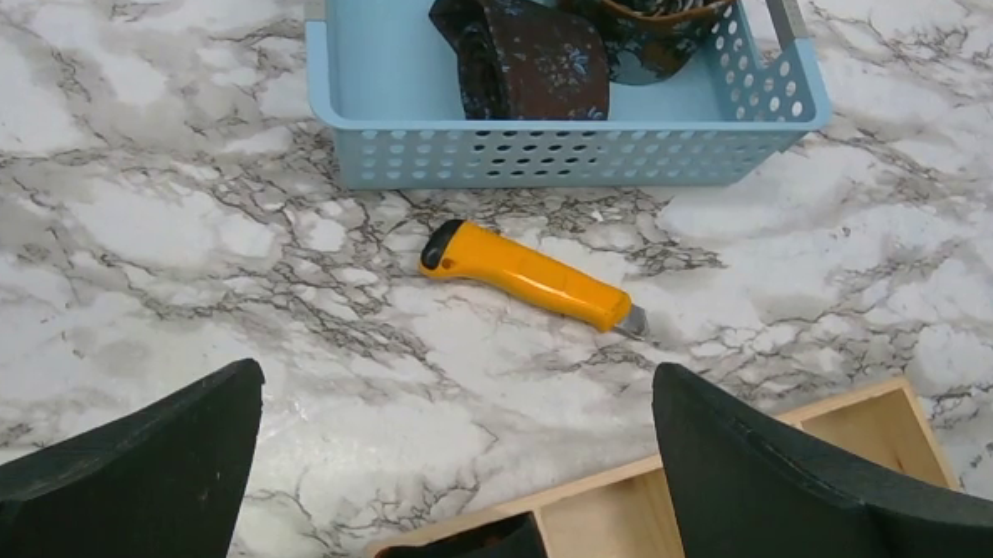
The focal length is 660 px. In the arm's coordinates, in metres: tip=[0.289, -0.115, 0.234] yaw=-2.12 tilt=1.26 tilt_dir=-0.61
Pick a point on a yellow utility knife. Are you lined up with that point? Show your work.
Yellow utility knife: at (459, 252)
Spot straight below the gripper: (395, 479)
Offset right in the picture ≈ 0.028 m
Offset up in the picture ≈ 0.124 m
Picture right, in the arm's axes = (cos(yaw), sin(yaw)) = (cos(-2.12), sin(-2.12)) = (-0.522, -0.853)
Picture up, in the arm's axes = (-sin(yaw), cos(yaw)) = (0.853, -0.522)
Move = offset right · picture right + offset up · picture up = 0.028 · (-0.522, -0.853) + 0.124 · (0.853, -0.522) = (0.091, -0.089) m
Goal = tip + move = (0.289, -0.115) + (0.091, -0.089) = (0.380, -0.204) m
Length of the move = √(0.091² + (-0.089)²) = 0.127 m
Lined up (within 0.02 m)? 0.127 ≥ 0.02, so no
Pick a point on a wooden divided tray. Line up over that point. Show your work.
Wooden divided tray: at (608, 528)
Spot straight below the gripper: (395, 479)
Offset right in the picture ≈ 0.119 m
Offset up in the picture ≈ -0.023 m
Picture right, in the arm's axes = (cos(yaw), sin(yaw)) = (cos(-2.12), sin(-2.12)) = (-0.522, -0.853)
Picture up, in the arm's axes = (-sin(yaw), cos(yaw)) = (0.853, -0.522)
Move = offset right · picture right + offset up · picture up = 0.119 · (-0.522, -0.853) + (-0.023) · (0.853, -0.522) = (-0.082, -0.090) m
Goal = tip + move = (0.289, -0.115) + (-0.082, -0.090) = (0.207, -0.205) m
Length of the move = √((-0.082)² + (-0.090)²) = 0.122 m
Already lined up (within 0.02 m)? 0.122 ≥ 0.02, so no
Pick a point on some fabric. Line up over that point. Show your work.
Fabric: at (531, 59)
Spot straight below the gripper: (395, 479)
Offset right in the picture ≈ 0.059 m
Offset up in the picture ≈ 0.225 m
Picture right, in the arm's axes = (cos(yaw), sin(yaw)) = (cos(-2.12), sin(-2.12)) = (-0.522, -0.853)
Picture up, in the arm's axes = (-sin(yaw), cos(yaw)) = (0.853, -0.522)
Move = offset right · picture right + offset up · picture up = 0.059 · (-0.522, -0.853) + 0.225 · (0.853, -0.522) = (0.161, -0.168) m
Goal = tip + move = (0.289, -0.115) + (0.161, -0.168) = (0.450, -0.283) m
Length of the move = √(0.161² + (-0.168)²) = 0.233 m
Already lined up (within 0.02 m)? 0.233 ≥ 0.02, so no
